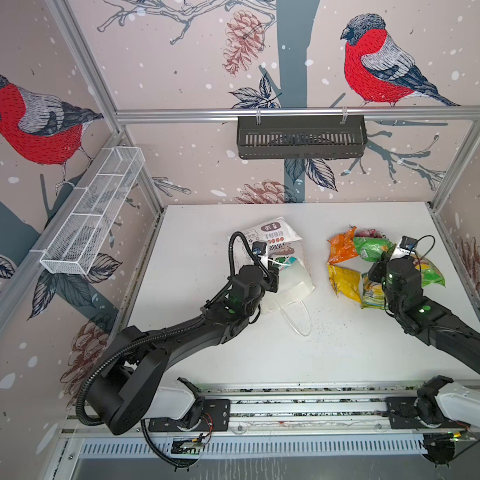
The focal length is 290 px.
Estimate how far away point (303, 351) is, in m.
0.86
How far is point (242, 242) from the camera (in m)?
0.68
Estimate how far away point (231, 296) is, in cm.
66.3
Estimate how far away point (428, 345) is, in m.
0.59
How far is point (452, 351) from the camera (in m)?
0.54
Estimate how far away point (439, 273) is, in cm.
93.3
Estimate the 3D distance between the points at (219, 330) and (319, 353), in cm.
38.7
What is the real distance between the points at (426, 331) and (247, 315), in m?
0.38
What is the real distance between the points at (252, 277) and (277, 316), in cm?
31.6
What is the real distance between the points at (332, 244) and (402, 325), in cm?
47.2
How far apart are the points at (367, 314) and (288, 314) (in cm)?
25.2
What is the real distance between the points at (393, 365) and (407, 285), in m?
0.38
